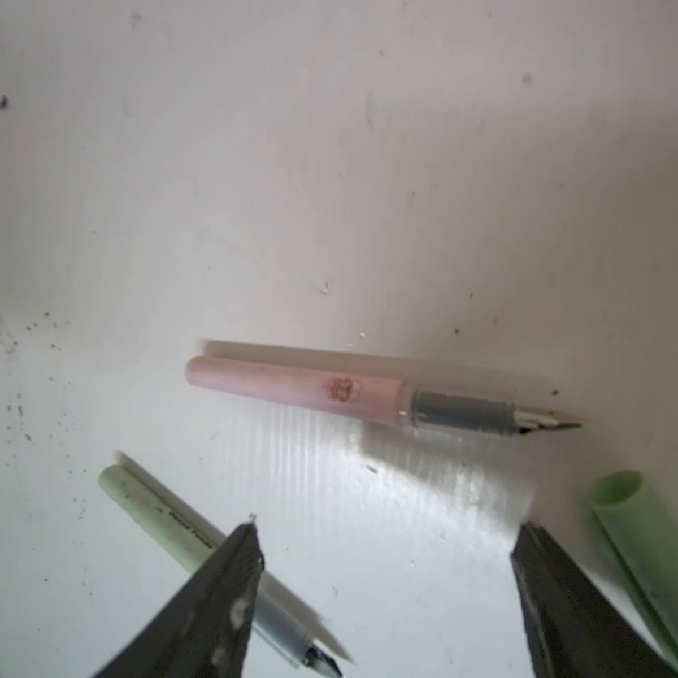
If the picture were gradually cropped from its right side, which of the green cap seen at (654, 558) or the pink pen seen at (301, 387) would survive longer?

The pink pen

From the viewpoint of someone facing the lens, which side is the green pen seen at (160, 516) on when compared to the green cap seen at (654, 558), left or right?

Right

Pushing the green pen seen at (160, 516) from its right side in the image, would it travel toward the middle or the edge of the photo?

The edge

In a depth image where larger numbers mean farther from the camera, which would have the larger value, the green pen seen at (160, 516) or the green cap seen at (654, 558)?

The green pen

